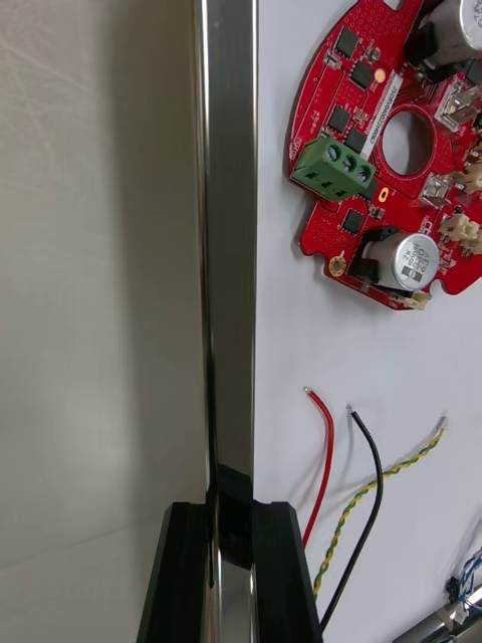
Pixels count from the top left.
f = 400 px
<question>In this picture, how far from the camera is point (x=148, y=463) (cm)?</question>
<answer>13.4</answer>
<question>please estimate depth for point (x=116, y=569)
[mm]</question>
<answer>141</answer>
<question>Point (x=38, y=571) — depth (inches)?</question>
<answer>5.1</answer>
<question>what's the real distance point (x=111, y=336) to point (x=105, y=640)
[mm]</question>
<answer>118</answer>
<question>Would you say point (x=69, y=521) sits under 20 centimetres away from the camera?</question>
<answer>Yes</answer>
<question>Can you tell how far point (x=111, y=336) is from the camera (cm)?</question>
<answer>11.8</answer>
